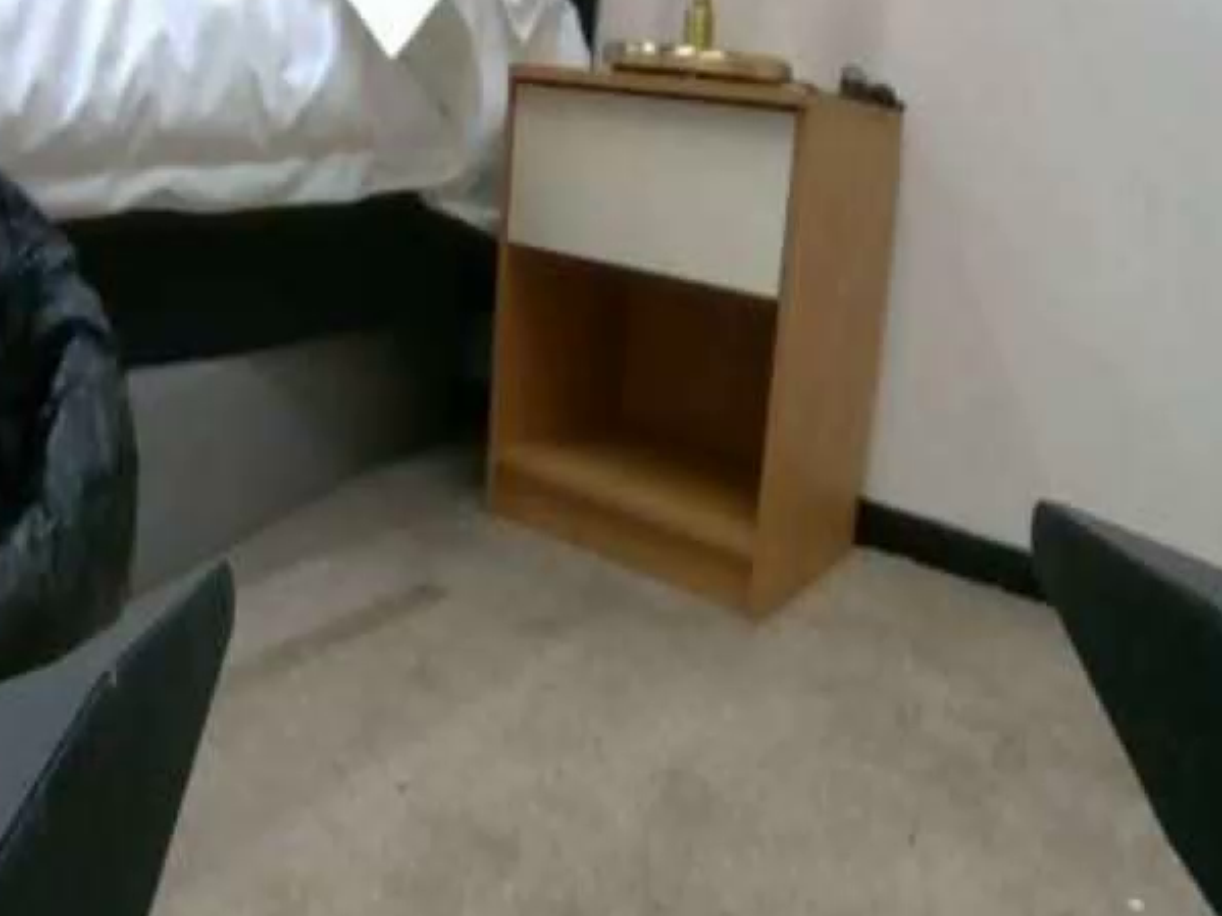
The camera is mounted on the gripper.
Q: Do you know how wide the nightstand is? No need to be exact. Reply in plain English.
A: I'd estimate 0.5 m.
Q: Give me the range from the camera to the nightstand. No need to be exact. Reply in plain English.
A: I'd say 1.5 m.
